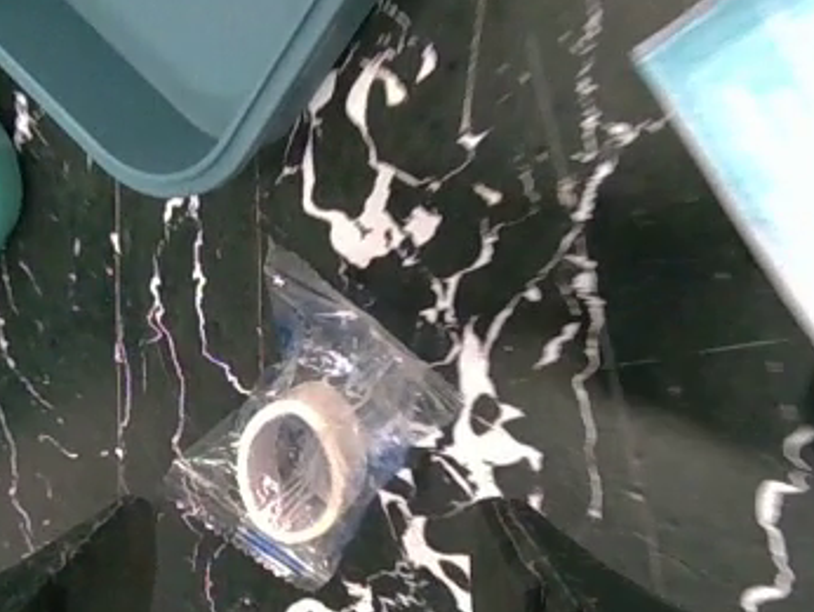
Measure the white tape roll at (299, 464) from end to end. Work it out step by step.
Actual size: about 2.9 cm
Opposite edges: (254, 416), (346, 507)
Size in pixels = sqrt((346 - 254)^2 + (507 - 416)^2) = 129 px
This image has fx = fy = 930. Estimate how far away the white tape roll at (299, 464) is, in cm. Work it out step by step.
Distance from the camera = focal length * actual size / size in pixels = 930 * 2.9 / 129 = 20.9 cm
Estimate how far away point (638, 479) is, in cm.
18.6
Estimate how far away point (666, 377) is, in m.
0.17
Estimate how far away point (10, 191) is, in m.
0.22
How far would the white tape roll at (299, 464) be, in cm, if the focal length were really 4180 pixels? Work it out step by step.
Distance from the camera = focal length * actual size / size in pixels = 4180 * 2.9 / 129 = 94.0 cm
